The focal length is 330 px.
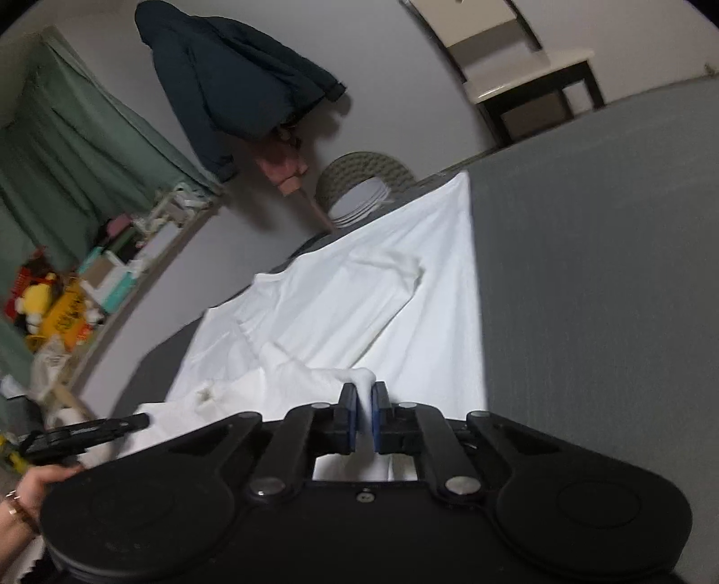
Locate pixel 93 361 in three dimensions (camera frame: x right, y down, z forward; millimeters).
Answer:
(-756, 135, 689)

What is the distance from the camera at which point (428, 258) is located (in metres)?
0.239

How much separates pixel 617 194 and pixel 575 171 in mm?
51

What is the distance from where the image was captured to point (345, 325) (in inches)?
8.81

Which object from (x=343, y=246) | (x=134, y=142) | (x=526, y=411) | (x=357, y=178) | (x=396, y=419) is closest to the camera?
(x=396, y=419)

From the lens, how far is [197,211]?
1106mm

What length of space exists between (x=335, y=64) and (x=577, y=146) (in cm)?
129.0

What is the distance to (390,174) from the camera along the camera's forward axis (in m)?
1.425

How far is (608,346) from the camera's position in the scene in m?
0.118

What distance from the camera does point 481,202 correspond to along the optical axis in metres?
0.255

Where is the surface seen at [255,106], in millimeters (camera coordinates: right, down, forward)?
(-384, -715, 952)

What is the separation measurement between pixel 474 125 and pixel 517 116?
203mm

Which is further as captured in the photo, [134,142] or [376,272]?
[134,142]

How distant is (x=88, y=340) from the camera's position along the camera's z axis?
704 millimetres

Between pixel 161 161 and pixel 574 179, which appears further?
pixel 161 161

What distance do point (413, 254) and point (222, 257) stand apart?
3.654 feet

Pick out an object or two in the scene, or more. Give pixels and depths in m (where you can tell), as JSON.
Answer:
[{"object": "cloth", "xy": [443, 314], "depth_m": 0.193}, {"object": "dark bar", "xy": [86, 434]}, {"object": "dark jacket", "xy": [234, 86], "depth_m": 0.903}]

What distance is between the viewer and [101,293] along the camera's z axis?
81.4 cm
